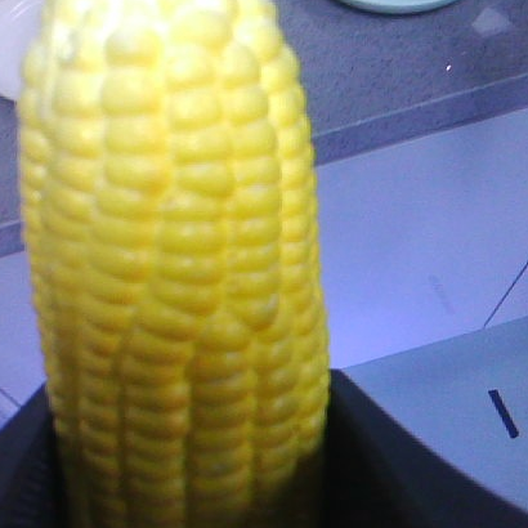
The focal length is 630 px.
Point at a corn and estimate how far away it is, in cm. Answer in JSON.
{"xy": [168, 177], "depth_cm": 8.1}
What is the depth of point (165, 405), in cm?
9.0
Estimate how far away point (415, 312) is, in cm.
103.9
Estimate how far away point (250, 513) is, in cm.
9.9
